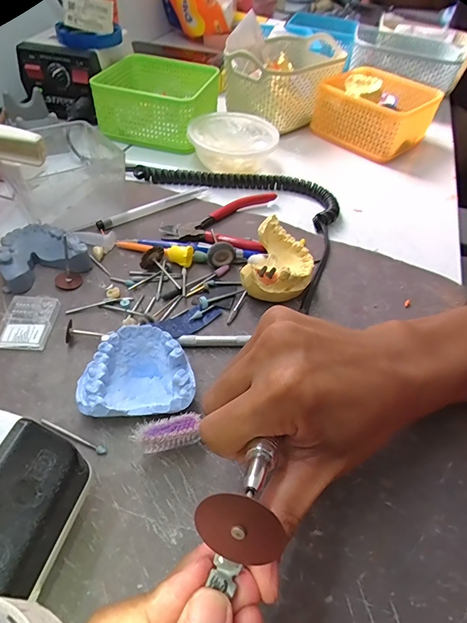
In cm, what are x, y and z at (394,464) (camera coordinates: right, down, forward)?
(9.9, 9.5, 24.0)

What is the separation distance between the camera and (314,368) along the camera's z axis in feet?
0.553

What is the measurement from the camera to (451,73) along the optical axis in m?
0.596

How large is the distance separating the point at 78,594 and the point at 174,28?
0.955 meters

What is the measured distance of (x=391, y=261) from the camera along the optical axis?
1.230 ft

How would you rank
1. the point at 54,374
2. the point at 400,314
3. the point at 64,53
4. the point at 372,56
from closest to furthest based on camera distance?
1. the point at 54,374
2. the point at 400,314
3. the point at 64,53
4. the point at 372,56

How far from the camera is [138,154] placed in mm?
489

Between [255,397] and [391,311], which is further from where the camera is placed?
[391,311]

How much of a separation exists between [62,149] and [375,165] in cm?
39.1

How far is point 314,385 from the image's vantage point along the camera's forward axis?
163mm

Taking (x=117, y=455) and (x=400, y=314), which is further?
(x=400, y=314)

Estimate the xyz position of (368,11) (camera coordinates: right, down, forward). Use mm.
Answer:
(421, -938, 1211)

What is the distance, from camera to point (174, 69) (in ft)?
1.752

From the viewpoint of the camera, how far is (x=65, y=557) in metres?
0.194

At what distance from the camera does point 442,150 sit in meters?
0.606

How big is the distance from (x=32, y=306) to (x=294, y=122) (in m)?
0.428

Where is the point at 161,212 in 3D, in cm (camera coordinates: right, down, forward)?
(-7.4, -10.2, 39.9)

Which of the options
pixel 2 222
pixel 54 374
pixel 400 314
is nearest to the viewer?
pixel 54 374

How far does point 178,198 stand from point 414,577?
36.0 cm

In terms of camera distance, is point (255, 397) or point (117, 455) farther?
point (117, 455)

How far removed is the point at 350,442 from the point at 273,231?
0.205 m

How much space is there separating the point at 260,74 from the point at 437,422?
44.1cm

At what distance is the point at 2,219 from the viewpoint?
0.372 metres
